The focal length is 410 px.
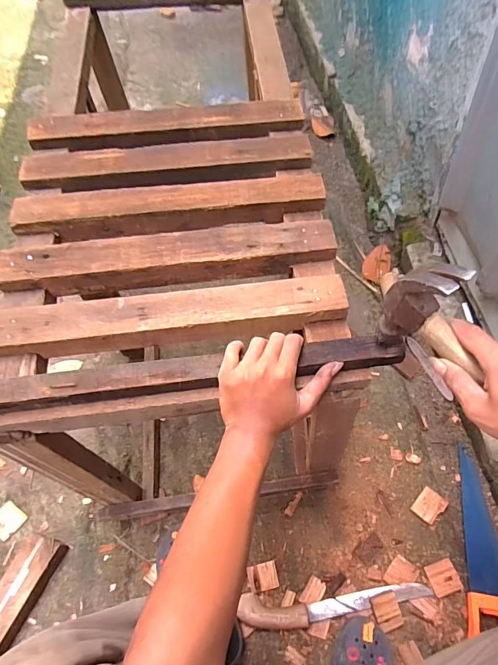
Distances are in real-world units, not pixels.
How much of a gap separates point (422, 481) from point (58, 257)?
760mm

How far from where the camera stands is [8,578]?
0.730 metres

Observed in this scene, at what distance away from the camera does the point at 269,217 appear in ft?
2.218

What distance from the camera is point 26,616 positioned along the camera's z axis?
0.710m

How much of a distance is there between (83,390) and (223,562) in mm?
258

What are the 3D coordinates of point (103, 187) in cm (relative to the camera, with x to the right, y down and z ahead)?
(-21.3, -20.6, 71.3)

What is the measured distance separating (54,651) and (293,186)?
635 mm

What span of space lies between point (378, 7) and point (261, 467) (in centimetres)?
141.1

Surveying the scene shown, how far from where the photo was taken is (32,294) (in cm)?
60.9

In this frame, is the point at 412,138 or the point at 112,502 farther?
the point at 412,138

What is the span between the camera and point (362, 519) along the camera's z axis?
2.476 ft

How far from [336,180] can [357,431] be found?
2.862 ft

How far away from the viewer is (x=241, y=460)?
401 mm

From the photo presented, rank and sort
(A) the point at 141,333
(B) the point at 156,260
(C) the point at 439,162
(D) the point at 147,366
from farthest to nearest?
(C) the point at 439,162 → (B) the point at 156,260 → (A) the point at 141,333 → (D) the point at 147,366

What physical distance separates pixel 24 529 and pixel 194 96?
1.514 metres

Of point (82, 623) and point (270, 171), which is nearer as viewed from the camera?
point (82, 623)

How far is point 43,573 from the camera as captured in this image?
0.724 metres

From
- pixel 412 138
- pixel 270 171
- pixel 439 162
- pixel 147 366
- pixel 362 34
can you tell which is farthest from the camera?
pixel 362 34

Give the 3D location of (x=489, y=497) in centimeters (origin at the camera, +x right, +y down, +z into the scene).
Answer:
(50.1, 34.5, 75.3)

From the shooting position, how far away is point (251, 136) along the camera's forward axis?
2.604ft

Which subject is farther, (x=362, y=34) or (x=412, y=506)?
(x=362, y=34)

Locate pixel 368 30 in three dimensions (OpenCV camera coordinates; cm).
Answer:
(38.0, -87.6, 140.0)

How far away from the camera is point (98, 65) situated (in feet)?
4.068
